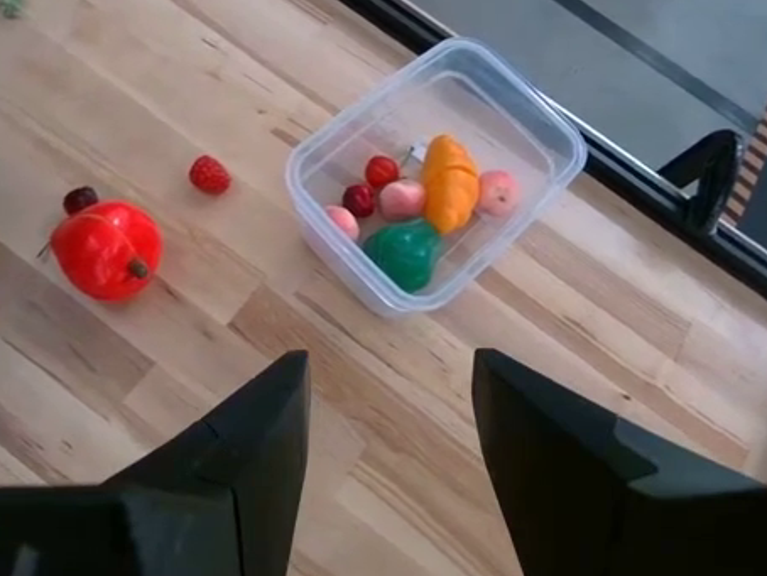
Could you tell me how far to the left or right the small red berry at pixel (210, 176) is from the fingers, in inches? 4.1 inches to the left
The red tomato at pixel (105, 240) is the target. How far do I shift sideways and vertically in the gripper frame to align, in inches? 5.8 inches to the left, then 1.3 inches down
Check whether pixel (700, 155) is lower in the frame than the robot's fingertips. no
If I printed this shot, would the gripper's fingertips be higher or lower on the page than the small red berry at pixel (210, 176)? lower
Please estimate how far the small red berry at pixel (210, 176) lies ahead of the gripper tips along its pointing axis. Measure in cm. 27.5 centimetres
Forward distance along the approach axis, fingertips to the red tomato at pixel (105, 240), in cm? 20.1 centimetres
